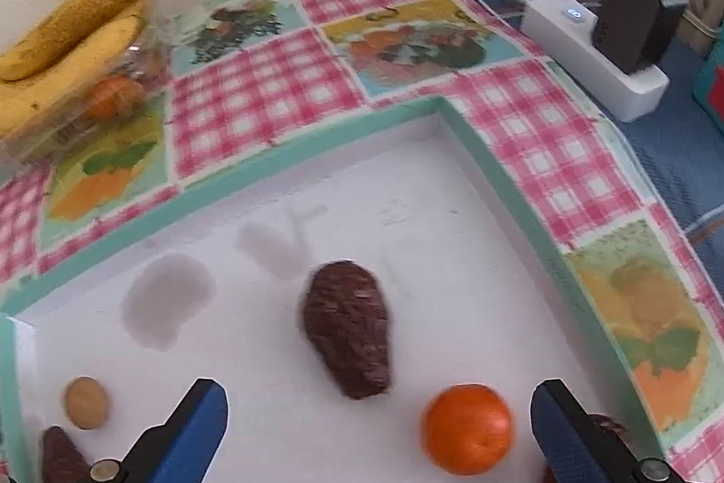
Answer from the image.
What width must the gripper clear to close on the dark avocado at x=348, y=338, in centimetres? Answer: Close to 3.2 centimetres.
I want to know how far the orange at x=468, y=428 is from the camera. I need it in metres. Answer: It's about 0.137 metres away.
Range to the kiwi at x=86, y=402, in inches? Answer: I'd say 6.3 inches.
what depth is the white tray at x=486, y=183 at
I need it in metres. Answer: 0.196 metres from the camera.
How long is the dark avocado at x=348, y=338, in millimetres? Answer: Maybe 55 millimetres.
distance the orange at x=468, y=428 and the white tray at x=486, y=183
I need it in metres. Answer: About 0.116 metres, straight-line.
